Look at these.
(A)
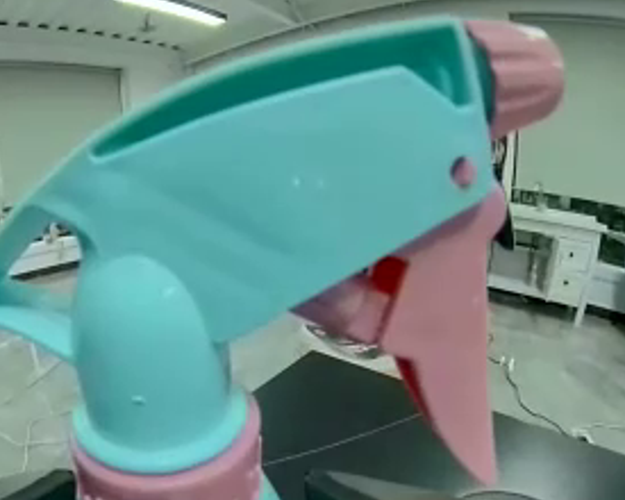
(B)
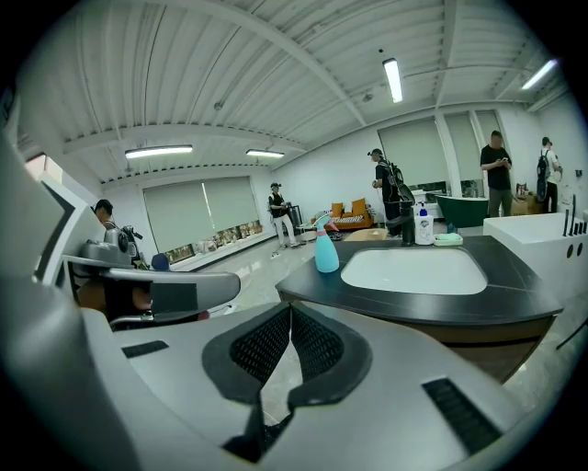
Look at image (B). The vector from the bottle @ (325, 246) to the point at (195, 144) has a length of 3.44 m.
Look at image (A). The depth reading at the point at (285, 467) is 0.22 m.
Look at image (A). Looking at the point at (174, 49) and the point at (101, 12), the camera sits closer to the point at (101, 12).
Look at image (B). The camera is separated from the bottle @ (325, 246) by 0.46 m.
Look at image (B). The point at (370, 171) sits 3.18 m from the camera.
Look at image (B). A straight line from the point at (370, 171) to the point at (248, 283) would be 3.80 m long.
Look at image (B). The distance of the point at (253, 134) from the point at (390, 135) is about 3.33 m.
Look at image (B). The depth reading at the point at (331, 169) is 3.83 m.
